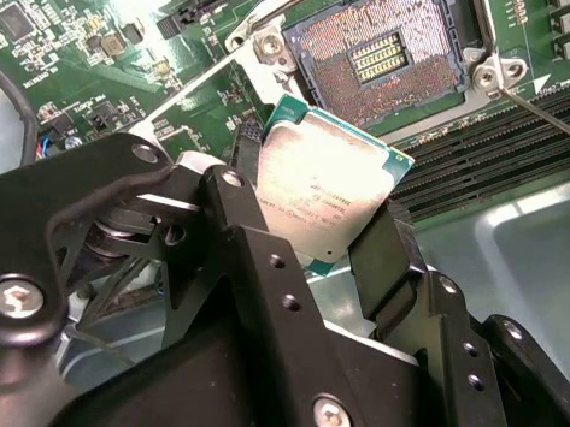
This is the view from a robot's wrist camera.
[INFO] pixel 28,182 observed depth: 0.085m
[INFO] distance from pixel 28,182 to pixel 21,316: 0.032m
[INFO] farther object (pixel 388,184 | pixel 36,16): pixel 36,16
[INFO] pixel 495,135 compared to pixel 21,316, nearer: pixel 21,316
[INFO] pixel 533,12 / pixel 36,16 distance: 0.186m
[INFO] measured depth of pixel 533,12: 0.175m
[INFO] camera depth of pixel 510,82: 0.190m
